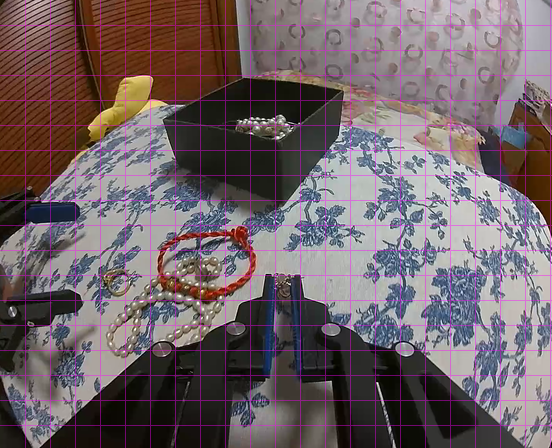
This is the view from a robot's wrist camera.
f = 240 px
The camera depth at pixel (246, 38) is 67.3 in.
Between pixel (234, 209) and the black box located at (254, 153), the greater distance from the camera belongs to pixel (234, 209).
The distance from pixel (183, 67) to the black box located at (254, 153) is 43.3 in.
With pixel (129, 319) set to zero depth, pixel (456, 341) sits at -1.0 in.
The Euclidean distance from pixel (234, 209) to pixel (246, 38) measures 91.2 in.
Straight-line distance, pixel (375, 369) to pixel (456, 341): 3.6 in.
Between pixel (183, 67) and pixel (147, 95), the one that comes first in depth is pixel (147, 95).
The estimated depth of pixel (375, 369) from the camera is 2.5 in.
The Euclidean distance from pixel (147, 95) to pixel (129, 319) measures 26.9 in.
